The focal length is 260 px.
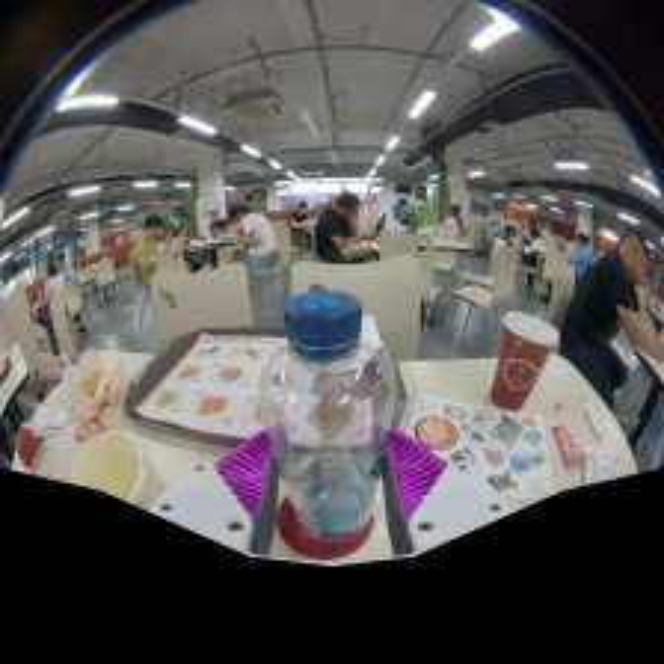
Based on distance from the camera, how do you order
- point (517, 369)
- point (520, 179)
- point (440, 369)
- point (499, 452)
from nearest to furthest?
1. point (499, 452)
2. point (517, 369)
3. point (440, 369)
4. point (520, 179)

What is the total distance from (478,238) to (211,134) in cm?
639.6

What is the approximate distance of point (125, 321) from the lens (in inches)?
108.80

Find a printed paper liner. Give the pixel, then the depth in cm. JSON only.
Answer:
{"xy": [211, 386], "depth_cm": 36.4}

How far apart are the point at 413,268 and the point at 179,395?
623 mm

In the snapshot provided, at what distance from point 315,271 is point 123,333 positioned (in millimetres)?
3183

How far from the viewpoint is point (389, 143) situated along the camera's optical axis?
456.0cm

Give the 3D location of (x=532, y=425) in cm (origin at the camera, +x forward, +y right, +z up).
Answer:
(26.2, 27.9, -13.3)

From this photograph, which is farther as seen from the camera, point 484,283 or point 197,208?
point 197,208

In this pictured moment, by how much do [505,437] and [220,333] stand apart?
1.816ft

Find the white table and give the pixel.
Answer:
(576, 398)

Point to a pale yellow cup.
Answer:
(114, 466)

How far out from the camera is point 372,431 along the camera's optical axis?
0.295 ft

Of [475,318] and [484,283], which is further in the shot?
[475,318]

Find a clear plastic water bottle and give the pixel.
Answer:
[327,416]

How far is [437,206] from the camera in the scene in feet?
18.157

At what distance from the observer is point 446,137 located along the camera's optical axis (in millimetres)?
4030

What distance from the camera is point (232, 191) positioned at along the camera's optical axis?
21.178 ft

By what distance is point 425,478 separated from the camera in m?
0.086

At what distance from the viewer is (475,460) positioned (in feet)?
0.768

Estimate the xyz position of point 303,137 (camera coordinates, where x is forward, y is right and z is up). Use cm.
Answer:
(508.8, -74.3, 480.1)

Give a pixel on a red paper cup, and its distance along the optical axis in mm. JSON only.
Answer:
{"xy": [523, 360], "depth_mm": 258}
